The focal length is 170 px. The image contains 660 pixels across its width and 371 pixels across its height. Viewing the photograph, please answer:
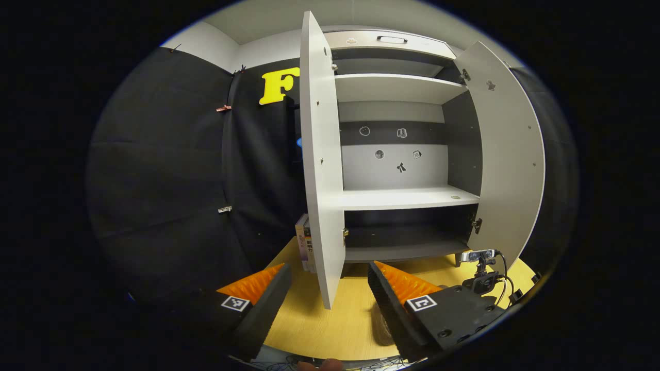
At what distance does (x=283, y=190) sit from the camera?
951mm

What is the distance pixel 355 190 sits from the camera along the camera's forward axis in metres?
0.672

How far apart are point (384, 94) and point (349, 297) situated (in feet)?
2.766

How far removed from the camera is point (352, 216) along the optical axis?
0.726m

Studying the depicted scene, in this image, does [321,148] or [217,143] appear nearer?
[321,148]

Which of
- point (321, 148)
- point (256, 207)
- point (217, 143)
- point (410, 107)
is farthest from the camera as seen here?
point (256, 207)

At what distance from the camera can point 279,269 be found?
132mm

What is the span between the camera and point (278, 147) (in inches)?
35.58

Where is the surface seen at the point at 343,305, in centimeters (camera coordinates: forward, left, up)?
(38.3, -4.5, -40.9)

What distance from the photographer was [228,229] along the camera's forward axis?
833 mm

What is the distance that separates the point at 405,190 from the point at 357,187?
21.7 centimetres

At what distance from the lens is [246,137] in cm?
85.4

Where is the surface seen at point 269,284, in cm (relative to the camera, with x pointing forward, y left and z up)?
(10.0, 4.5, -8.4)

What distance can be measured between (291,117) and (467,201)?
0.963 metres

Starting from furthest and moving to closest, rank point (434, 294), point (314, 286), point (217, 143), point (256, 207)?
point (256, 207), point (217, 143), point (314, 286), point (434, 294)

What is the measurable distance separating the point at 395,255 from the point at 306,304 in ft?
1.119

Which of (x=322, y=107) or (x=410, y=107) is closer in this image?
(x=322, y=107)

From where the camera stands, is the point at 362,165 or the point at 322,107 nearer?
the point at 322,107

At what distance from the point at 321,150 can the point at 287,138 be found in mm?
746

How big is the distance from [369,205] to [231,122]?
954mm

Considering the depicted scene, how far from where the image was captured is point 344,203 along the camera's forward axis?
0.491 meters

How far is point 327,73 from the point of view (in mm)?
290

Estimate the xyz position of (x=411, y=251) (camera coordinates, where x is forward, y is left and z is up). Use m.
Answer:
(0.477, -0.281, -0.247)
